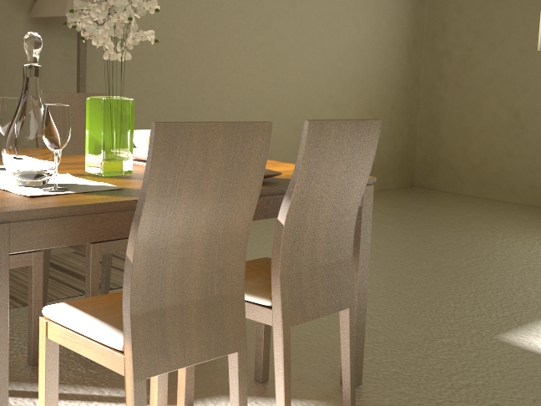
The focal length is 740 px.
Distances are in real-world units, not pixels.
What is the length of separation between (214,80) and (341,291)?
396 centimetres

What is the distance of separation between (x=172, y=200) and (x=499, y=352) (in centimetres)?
196

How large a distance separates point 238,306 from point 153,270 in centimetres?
30

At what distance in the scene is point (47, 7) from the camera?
15.6 ft

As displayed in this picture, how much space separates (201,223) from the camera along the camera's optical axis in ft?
6.20

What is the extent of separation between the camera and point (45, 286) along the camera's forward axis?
3385mm

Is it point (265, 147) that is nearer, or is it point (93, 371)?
point (265, 147)

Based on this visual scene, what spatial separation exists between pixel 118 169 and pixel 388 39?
5.62 metres

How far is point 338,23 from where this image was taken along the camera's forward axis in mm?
7001

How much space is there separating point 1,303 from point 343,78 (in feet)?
18.7

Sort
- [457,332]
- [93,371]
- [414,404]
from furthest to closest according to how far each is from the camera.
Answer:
[457,332], [93,371], [414,404]

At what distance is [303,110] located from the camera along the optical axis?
6.86 metres

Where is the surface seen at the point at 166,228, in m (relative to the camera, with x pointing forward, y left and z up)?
(1.82, 0.25, -0.06)

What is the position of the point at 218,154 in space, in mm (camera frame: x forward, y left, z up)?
(1827, 127, 120)

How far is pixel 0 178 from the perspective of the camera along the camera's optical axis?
7.35 ft

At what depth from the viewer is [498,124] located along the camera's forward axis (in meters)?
7.37

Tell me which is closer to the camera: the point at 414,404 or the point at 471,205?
the point at 414,404

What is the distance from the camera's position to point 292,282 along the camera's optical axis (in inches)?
88.9

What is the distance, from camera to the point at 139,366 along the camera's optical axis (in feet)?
6.04

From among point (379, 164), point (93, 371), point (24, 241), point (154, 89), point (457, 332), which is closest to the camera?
point (24, 241)

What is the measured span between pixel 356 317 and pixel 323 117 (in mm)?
4499

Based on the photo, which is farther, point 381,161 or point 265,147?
point 381,161

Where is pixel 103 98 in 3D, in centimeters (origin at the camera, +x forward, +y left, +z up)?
(236, 52, 33)
